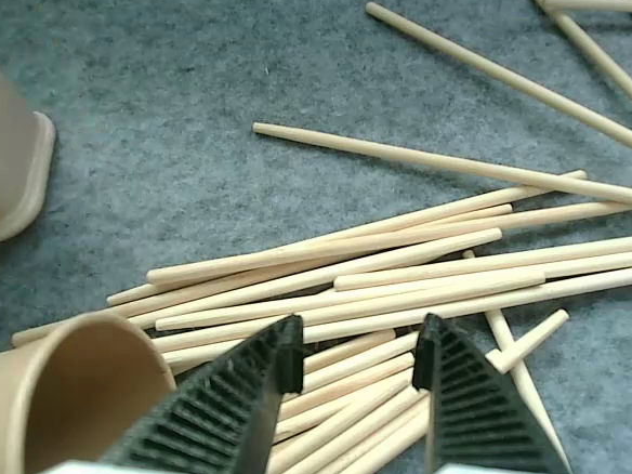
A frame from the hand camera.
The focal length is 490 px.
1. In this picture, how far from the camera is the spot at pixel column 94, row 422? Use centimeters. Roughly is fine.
16
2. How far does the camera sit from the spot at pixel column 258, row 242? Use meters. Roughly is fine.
0.20
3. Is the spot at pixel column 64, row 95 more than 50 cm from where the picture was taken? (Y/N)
N
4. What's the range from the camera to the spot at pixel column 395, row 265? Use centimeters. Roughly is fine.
18
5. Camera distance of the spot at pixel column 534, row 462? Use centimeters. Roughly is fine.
8
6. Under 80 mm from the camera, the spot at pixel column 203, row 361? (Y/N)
N
